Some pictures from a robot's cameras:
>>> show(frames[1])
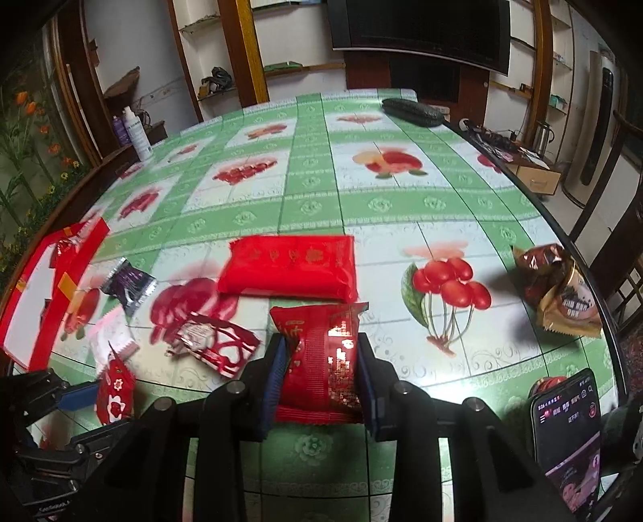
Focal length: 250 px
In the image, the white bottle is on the left.
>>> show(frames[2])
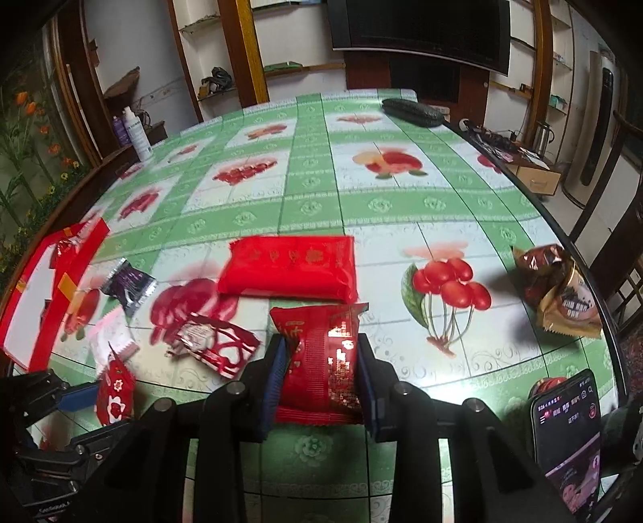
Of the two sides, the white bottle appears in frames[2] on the left.
